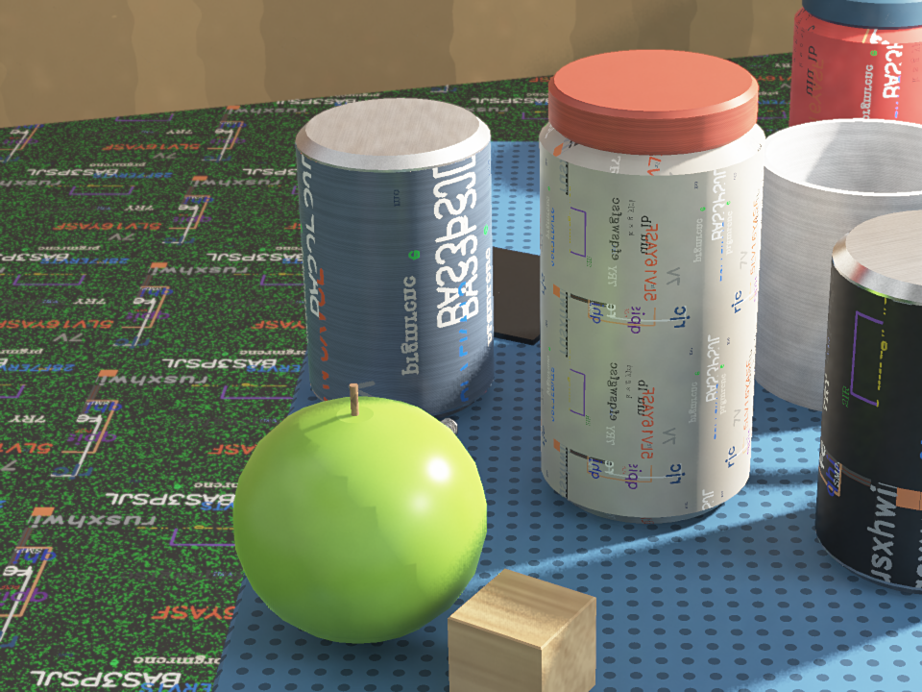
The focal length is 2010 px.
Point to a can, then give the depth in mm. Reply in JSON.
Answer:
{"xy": [398, 252], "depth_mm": 745}

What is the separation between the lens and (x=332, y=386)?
780 millimetres

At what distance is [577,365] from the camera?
68.6cm

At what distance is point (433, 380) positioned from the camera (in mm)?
770

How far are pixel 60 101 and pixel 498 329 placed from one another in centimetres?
309.7

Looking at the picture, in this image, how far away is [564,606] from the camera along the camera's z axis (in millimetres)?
601

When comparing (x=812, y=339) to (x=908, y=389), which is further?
(x=812, y=339)

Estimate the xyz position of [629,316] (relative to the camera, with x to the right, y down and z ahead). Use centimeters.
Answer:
(5.6, -1.0, 66.8)

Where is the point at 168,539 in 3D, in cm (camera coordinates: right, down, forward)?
(-35.2, 23.3, 242.1)

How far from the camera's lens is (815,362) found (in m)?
0.774

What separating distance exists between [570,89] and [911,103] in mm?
326

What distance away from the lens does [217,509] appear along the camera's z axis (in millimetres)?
2483

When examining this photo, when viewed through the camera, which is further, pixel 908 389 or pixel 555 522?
pixel 555 522

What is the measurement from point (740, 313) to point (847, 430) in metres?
0.057

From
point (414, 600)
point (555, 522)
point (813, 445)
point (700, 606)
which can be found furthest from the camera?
point (813, 445)

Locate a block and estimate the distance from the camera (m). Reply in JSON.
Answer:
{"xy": [522, 638], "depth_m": 0.586}

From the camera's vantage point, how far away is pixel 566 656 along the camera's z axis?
0.597 metres

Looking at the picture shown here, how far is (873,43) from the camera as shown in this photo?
0.924 meters

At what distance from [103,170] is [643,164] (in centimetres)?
302.9
